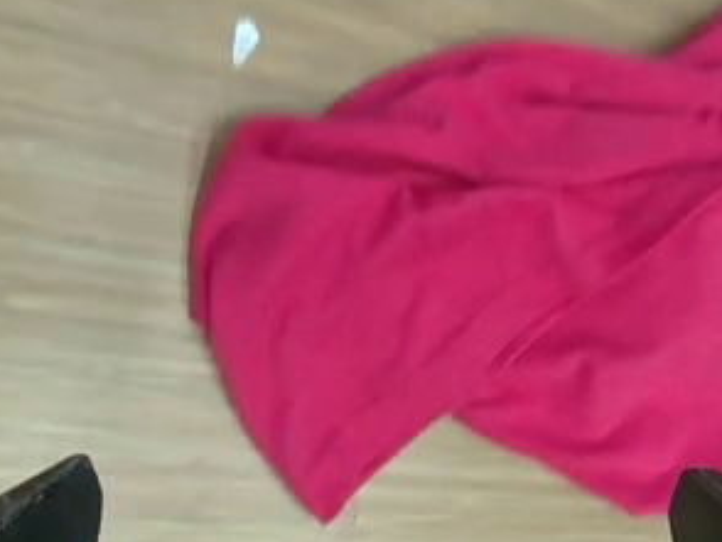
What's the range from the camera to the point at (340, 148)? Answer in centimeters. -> The depth is 35.4 centimeters.
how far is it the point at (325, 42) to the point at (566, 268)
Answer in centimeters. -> Looks like 13.2 centimeters.
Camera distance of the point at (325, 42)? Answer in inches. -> The camera is 14.6 inches from the point at (325, 42).
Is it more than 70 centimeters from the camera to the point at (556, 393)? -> no
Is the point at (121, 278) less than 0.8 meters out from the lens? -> yes
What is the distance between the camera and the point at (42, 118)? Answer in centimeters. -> It's about 33.2 centimeters away.
